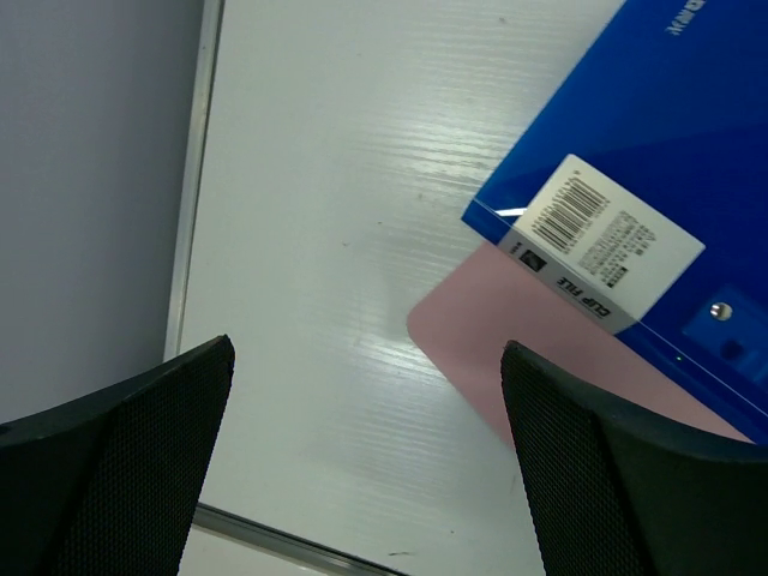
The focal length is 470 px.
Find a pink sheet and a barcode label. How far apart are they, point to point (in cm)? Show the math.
Pink sheet: pixel (489, 303), depth ≈ 23.8 cm
Barcode label: pixel (577, 204), depth ≈ 21.0 cm
Difference across the image ≈ 5.6 cm
Depth difference = 23.8 − 21.0 = 2.8 cm
Straight-line distance = √(difference across the image² + depth difference²) = √(5.6² + 2.8²) = 6.3 cm
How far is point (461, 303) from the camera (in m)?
0.24
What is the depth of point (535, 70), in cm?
22.2
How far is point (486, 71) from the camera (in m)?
0.23
